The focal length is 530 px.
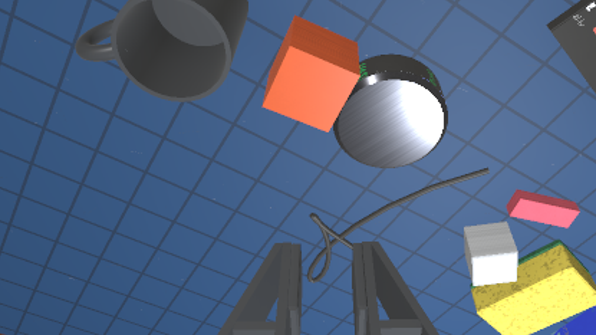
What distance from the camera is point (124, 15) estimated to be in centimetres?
30.0

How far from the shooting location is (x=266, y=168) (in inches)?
17.98

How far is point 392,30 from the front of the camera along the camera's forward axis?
371 millimetres

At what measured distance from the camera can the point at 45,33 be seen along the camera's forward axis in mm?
390

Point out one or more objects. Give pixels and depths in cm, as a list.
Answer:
- mug (174,30): 37.8 cm
- cube (312,75): 34.2 cm
- block (542,209): 45.1 cm
- can (392,112): 37.3 cm

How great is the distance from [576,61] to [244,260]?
0.35m

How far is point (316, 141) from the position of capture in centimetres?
43.6

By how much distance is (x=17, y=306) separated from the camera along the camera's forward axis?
1.957ft

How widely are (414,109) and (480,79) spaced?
0.212 ft

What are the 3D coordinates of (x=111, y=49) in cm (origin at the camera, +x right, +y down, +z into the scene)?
(-11.1, -7.1, 32.1)

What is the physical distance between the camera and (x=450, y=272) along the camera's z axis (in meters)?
0.53

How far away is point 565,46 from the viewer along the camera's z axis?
1.176ft

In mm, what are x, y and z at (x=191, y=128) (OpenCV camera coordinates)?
(-86, -32, 435)
